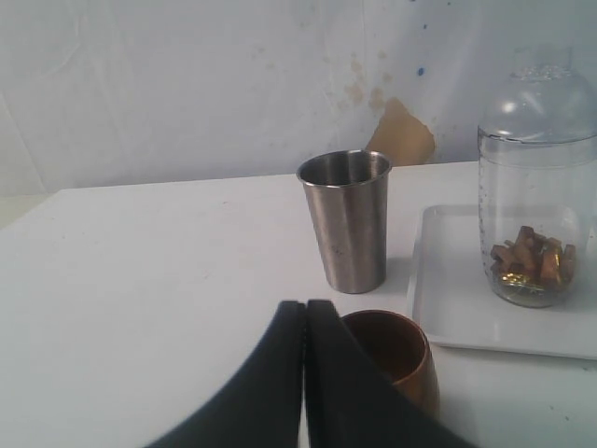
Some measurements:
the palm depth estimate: Palm not visible
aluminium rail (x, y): Not in the image
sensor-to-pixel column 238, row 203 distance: 664 millimeters
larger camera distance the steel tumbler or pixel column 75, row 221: Pixel column 75, row 221
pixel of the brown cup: column 396, row 358
